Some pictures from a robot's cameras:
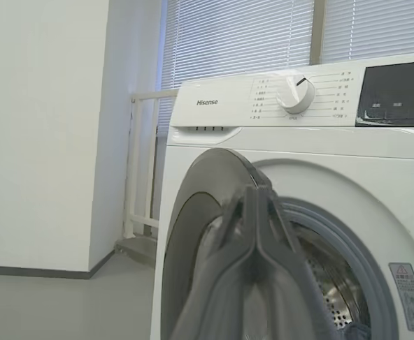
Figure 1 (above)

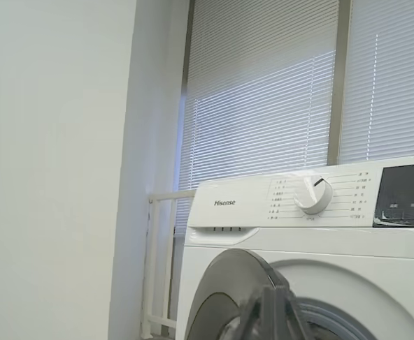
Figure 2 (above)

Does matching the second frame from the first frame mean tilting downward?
no
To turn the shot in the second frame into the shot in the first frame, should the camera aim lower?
yes
